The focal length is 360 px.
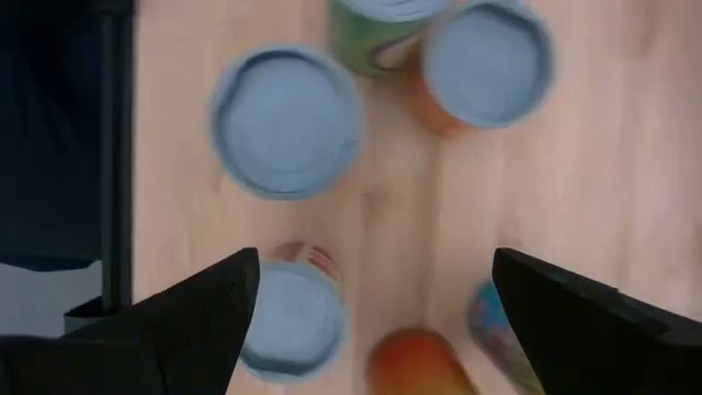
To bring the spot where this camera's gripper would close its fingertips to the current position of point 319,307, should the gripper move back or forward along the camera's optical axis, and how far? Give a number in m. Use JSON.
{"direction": "forward", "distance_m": 0.070}

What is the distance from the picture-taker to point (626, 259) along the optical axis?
23.7cm

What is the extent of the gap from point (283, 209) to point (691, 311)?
285mm

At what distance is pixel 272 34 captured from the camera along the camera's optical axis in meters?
0.220

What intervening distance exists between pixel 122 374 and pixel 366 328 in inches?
7.85

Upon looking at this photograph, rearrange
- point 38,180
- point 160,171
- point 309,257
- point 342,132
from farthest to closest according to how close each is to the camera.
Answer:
point 38,180 > point 160,171 > point 309,257 > point 342,132

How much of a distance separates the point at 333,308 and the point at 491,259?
0.382 feet

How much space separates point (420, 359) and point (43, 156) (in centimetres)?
47.4

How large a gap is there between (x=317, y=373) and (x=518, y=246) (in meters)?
0.149

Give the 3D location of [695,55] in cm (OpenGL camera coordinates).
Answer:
(22.6, 9.4, -23.1)

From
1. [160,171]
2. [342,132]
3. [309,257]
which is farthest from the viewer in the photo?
[160,171]

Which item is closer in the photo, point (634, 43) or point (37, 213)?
point (634, 43)

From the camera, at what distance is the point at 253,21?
8.62 inches

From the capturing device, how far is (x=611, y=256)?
9.33 inches

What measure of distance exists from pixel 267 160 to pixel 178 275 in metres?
0.126

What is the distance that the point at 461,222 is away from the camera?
231 mm

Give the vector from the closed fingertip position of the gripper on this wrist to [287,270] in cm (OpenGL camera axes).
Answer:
(-4.0, -1.7, -6.7)

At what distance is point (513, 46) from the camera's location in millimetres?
175

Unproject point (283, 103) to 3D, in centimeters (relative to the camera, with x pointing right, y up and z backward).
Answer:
(-2.7, 4.0, -14.8)

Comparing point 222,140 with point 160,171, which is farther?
point 160,171

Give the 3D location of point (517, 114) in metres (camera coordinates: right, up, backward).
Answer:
(0.084, 0.042, -0.177)

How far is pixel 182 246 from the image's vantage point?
226 mm

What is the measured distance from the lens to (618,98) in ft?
0.756

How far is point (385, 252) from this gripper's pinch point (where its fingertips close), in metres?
0.124

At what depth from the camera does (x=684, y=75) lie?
231 millimetres

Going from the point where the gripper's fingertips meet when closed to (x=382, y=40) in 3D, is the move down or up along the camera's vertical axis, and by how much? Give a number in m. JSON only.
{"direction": "up", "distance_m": 0.093}

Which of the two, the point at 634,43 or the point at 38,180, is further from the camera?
the point at 38,180
